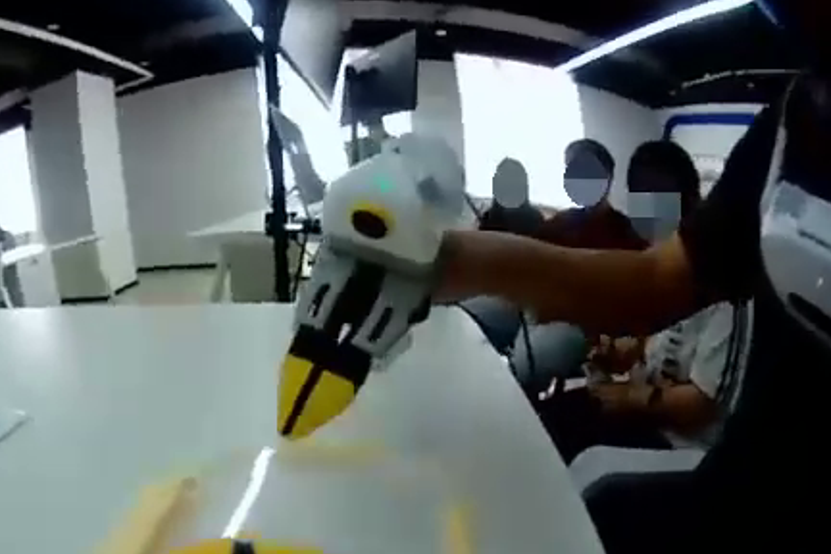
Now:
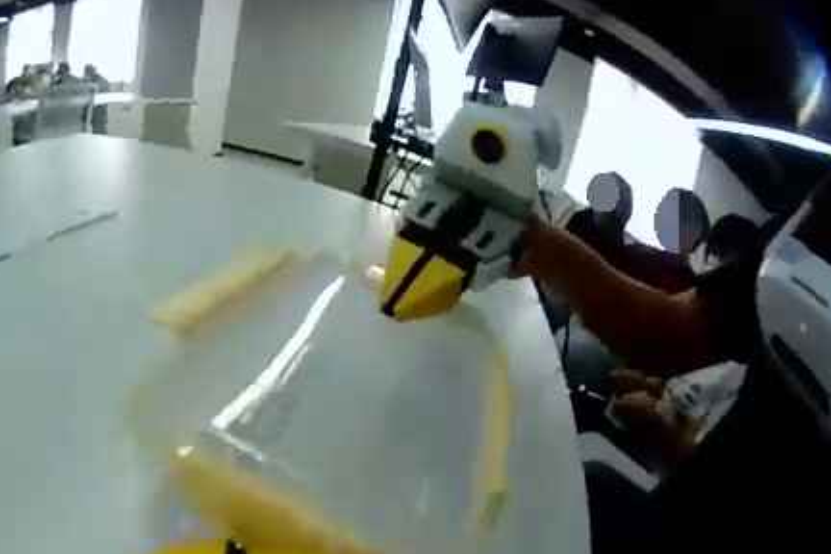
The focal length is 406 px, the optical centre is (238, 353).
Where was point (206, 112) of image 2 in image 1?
[112, 245]
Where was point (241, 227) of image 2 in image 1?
[157, 397]
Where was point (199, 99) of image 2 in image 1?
[101, 233]
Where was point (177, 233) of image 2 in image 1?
[93, 427]
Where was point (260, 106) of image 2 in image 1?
[162, 220]
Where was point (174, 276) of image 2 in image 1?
[97, 489]
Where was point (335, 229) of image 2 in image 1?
[257, 359]
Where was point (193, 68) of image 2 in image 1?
[88, 202]
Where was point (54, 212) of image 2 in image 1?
out of view
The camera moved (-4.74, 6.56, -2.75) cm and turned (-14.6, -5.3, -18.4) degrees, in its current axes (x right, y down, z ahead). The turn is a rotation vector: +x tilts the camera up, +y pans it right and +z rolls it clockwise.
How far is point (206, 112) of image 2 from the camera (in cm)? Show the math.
Same point in image 1: (112, 245)
Lens distortion: too large to triangulate
Depth ≈ 399.1 cm
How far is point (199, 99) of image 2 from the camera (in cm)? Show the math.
Same point in image 1: (101, 233)
Lens distortion: too large to triangulate
Depth ≈ 379.0 cm
